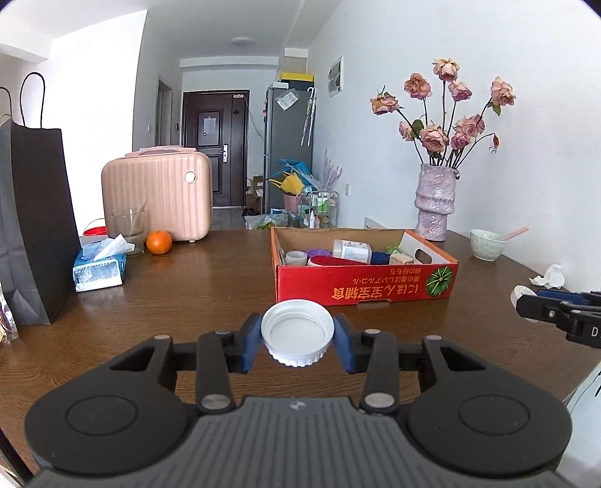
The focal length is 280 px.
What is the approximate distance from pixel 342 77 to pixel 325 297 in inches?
90.81

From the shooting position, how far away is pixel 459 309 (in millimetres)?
435

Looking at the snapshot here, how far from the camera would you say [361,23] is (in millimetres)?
1580

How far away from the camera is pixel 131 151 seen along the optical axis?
2357 millimetres

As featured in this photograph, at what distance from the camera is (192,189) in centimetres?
65.7

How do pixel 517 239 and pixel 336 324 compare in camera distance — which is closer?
pixel 336 324

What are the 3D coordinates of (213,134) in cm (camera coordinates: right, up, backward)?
(-151.4, 205.1, -448.3)

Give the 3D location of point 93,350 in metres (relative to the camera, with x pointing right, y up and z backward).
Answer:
(-0.276, -0.133, -0.285)

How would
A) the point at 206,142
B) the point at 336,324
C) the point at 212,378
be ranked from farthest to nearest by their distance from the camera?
the point at 206,142, the point at 336,324, the point at 212,378

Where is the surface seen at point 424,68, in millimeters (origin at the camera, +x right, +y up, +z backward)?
(597, 873, -1035)

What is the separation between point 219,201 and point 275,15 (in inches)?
131.02

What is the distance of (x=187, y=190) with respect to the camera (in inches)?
25.78

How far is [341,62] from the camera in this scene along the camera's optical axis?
6.687 feet

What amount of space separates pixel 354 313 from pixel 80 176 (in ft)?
10.390

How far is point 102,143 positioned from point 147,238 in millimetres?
2558

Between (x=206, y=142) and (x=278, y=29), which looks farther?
(x=206, y=142)

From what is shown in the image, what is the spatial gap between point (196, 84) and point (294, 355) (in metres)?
5.259

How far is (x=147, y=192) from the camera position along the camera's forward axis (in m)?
0.627

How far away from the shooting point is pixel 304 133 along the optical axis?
3137 millimetres

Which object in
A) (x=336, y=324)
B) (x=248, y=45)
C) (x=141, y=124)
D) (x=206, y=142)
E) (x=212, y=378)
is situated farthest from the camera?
(x=206, y=142)

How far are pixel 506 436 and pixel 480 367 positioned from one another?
35mm

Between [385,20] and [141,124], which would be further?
[141,124]

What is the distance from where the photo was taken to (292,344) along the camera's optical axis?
0.137 m
